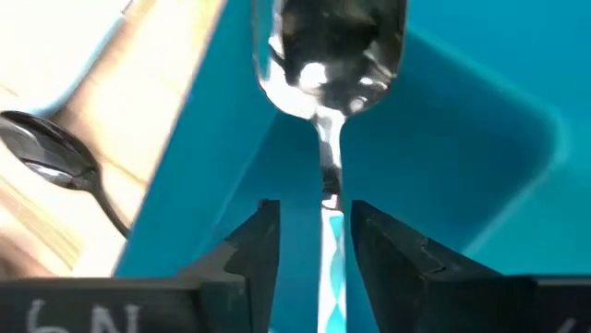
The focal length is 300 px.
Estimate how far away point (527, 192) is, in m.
0.120
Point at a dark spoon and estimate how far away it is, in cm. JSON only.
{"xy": [55, 158], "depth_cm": 15.2}
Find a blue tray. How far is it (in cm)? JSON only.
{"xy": [480, 139], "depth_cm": 12.1}
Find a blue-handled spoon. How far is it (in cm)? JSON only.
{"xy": [330, 92], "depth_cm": 8.7}
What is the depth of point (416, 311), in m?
0.063
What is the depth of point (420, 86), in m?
0.122
